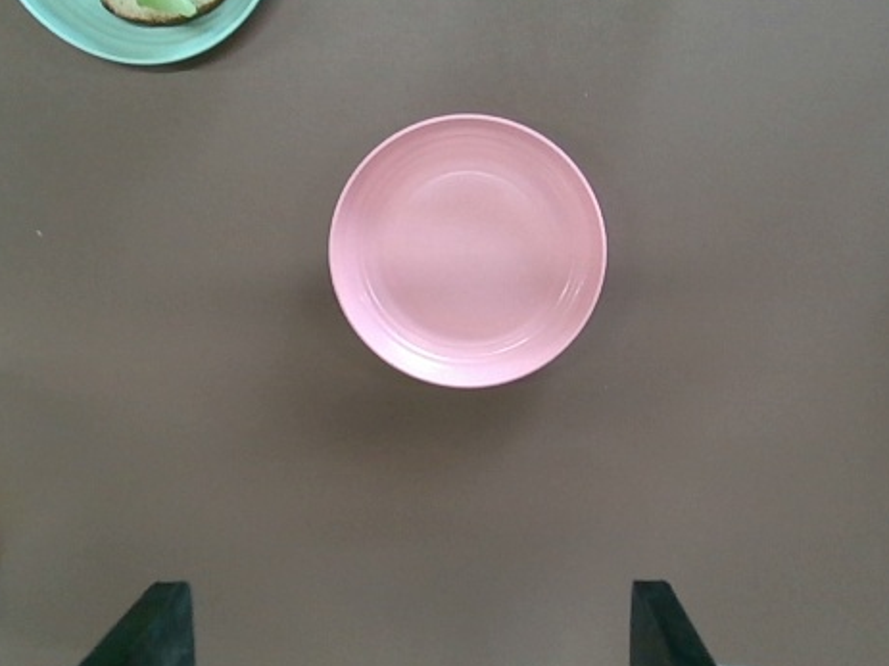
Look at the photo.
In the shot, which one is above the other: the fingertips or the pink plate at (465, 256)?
the pink plate at (465, 256)
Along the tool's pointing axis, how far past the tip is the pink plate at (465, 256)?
around 40.0cm
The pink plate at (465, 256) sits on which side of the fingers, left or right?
right
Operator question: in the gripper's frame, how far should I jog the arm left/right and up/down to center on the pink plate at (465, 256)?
right by 1.3cm / up by 7.3cm
